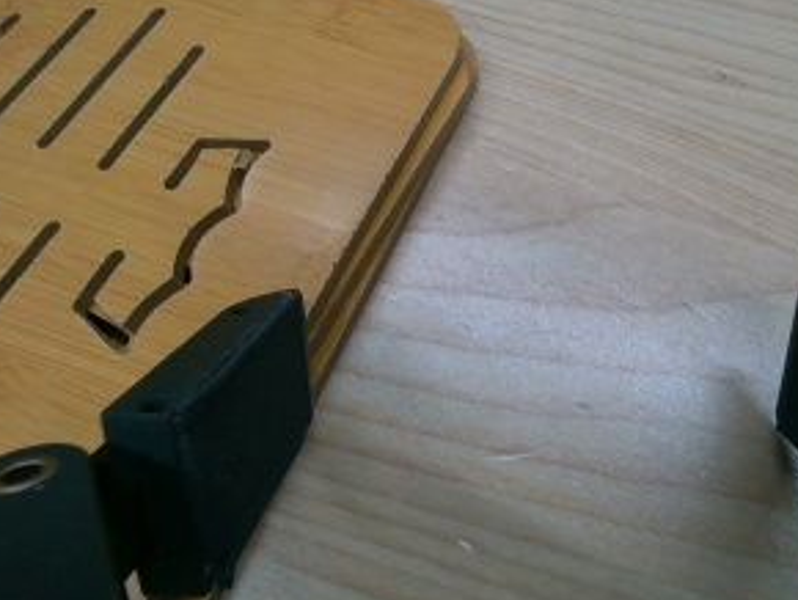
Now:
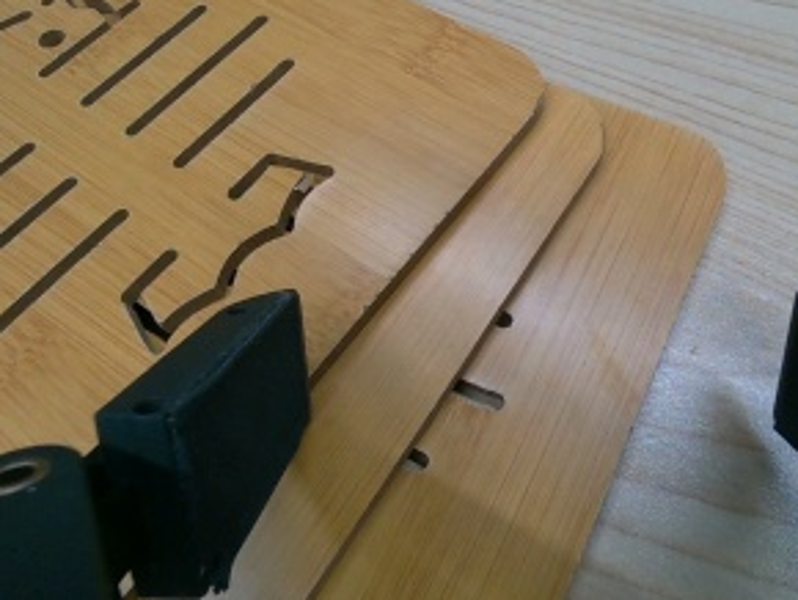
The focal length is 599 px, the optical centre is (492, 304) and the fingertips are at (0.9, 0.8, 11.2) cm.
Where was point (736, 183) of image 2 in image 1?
[492, 72]
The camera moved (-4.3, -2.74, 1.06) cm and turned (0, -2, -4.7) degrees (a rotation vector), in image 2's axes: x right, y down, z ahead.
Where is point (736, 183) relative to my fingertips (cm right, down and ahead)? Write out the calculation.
In image 1: (492, 72)
Lens distortion: small
Without the rotation = (492, 72) rotated by (0, 2, 4.7) degrees = (532, 73)
Parallax in x = 532 - 736 = -204 px
Pixels from centre = 532 - 492 = 40 px
Depth = (focal length · move right - pixels from centre · move ahead) / parallax = (599 · (-4.3) - 40 · 1.06) / (-204) = (-2575.7 - 42.4) / (-204) = -2618.1 / (-204) = 12.8 cm
Right of the camera = (x - centre x) · depth / focal length = (736 - 492) · 12.8 / 599 = 5.2 cm
Down from the camera = (y - centre y) · depth / focal length = (183 - 304) · 12.8 / 599 = -2.6 cm
Offset = (right, down, depth) - fingertips = (5.2, -2.6, 12.8) - (0.9, 0.8, 11.2) = (4.3, -3.4, 1.6) cm
Between the fingers? no
